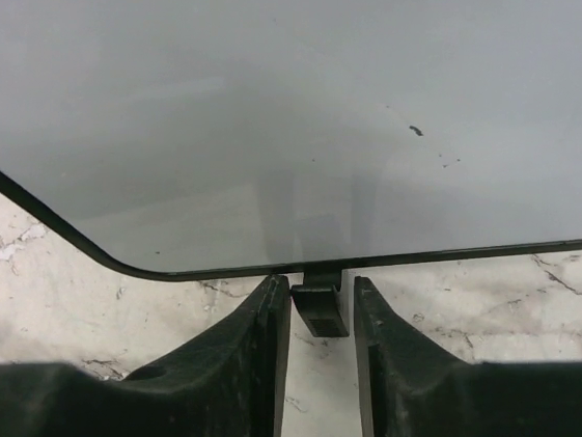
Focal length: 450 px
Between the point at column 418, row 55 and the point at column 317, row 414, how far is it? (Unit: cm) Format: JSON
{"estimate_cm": 14.3}
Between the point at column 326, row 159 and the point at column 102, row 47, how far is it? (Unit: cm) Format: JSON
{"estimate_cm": 4.7}
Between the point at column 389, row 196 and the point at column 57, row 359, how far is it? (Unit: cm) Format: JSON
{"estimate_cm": 15.9}
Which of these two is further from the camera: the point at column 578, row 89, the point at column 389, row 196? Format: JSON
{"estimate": "point at column 389, row 196"}
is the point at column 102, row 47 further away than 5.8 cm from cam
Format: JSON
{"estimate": true}
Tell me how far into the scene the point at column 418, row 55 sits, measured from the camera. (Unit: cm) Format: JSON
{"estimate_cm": 7.4}
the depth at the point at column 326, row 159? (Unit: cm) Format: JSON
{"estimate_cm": 9.9}
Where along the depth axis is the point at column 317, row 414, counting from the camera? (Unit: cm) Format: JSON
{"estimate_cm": 17.2}
